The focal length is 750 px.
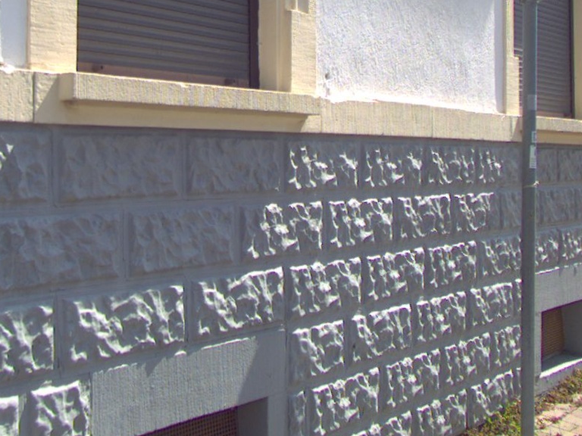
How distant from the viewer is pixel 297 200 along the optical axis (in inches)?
115

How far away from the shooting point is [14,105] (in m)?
1.94

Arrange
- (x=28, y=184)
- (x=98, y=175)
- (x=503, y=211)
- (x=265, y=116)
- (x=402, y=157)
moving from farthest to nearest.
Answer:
(x=503, y=211) > (x=402, y=157) > (x=265, y=116) > (x=98, y=175) > (x=28, y=184)

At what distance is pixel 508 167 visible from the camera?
431cm

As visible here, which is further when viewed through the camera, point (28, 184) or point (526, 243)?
point (526, 243)

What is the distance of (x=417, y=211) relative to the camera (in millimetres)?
3599

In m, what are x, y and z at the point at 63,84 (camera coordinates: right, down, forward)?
(-0.65, -0.37, 2.06)

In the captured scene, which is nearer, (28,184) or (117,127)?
(28,184)

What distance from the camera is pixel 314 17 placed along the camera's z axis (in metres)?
3.05

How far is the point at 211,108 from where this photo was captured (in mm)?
2548

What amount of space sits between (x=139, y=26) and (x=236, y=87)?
0.44m

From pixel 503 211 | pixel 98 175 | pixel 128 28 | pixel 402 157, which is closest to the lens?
pixel 98 175

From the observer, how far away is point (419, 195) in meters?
3.64

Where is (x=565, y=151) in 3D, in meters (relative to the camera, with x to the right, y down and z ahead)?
(1.61, -0.40, 4.90)

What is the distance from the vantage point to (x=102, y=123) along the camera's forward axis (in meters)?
2.20

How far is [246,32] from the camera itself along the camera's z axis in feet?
9.45

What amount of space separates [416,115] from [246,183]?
1.18 meters

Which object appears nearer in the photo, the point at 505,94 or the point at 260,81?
the point at 260,81

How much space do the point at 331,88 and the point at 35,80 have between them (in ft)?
4.82

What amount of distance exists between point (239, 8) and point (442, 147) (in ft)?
4.52

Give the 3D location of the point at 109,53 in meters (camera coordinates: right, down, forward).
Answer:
(-0.59, -0.52, 2.38)

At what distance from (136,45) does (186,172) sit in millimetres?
450

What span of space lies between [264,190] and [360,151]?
2.07ft
